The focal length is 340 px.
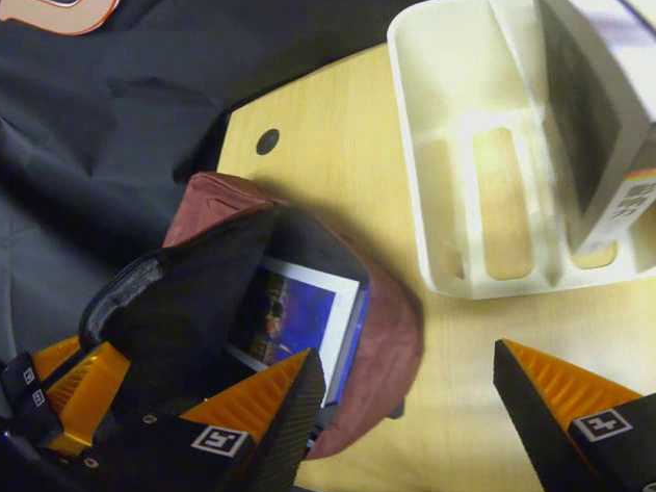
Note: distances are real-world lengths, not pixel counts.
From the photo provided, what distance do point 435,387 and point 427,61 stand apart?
375 mm

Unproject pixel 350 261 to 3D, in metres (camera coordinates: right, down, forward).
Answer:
(0.024, 0.019, 0.348)

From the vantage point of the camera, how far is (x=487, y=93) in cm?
28.3

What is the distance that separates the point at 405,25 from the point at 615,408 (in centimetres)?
30.6

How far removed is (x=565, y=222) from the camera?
26.1 centimetres

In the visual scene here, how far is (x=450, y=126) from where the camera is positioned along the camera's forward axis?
13.18 inches

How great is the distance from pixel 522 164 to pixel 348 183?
236 millimetres

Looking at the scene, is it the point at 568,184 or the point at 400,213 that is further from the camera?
the point at 400,213

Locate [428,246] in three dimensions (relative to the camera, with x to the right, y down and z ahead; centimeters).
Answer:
(6.9, 0.1, 21.8)

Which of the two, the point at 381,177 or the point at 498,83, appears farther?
the point at 381,177

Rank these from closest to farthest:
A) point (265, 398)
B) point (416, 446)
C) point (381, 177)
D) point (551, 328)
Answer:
point (265, 398) < point (551, 328) < point (416, 446) < point (381, 177)

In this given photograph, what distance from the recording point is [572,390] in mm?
82

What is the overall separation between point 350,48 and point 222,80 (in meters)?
0.26

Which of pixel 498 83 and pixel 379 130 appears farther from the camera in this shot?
pixel 379 130

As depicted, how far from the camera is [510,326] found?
0.929ft

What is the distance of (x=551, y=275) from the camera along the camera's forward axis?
0.26 m

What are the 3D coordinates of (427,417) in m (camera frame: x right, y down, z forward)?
(0.099, 0.220, 0.311)

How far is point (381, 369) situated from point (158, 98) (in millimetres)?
703

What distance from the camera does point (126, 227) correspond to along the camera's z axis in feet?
2.11

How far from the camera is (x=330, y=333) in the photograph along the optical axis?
13.77 inches

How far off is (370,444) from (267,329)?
0.21 metres

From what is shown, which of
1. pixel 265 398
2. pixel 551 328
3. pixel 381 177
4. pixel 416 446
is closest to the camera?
pixel 265 398

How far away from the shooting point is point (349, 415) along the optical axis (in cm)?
32.4
